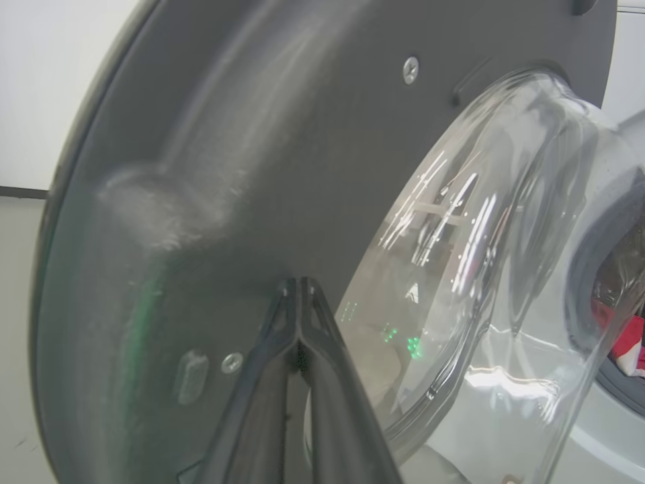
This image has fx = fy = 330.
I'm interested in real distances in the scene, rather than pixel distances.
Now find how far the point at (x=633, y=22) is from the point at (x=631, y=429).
about 0.484 meters

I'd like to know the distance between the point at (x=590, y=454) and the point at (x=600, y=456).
about 0.011 meters

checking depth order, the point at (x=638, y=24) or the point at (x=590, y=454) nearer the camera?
the point at (x=638, y=24)

